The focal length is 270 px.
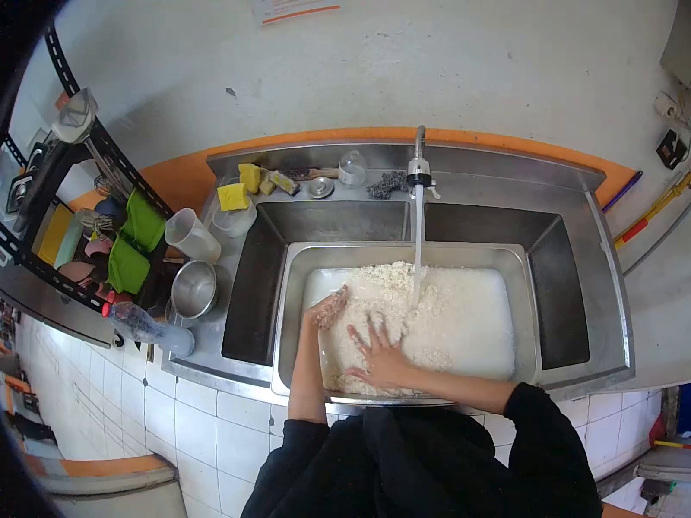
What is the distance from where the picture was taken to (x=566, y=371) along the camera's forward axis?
0.472 meters

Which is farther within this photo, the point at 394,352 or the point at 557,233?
the point at 557,233

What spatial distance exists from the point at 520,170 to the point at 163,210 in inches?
47.62

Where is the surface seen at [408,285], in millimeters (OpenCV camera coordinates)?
(142, 60, 582)

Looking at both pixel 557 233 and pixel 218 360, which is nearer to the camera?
pixel 218 360

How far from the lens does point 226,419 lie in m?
1.291

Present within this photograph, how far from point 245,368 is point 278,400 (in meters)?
0.124

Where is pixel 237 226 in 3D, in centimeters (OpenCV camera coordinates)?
(-34.1, -10.2, 78.1)

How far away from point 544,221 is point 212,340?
3.860 feet

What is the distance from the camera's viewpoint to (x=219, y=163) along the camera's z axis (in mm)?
917

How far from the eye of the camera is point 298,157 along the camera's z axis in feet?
2.745

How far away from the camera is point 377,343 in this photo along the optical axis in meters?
0.510

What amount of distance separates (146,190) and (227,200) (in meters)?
0.289

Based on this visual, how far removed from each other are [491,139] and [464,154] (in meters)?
0.103

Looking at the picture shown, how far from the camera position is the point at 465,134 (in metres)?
0.666

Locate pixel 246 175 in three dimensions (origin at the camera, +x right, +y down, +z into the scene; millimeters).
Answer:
(-345, -284, 836)

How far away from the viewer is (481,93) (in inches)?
20.69

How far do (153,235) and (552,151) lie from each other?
130.6 cm

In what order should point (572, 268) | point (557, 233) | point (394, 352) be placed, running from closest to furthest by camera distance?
point (394, 352), point (572, 268), point (557, 233)

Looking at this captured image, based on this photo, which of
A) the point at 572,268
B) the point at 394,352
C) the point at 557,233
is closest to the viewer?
the point at 394,352

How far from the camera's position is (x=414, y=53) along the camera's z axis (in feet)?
1.518

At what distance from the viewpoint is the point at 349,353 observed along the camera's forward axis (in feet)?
1.663
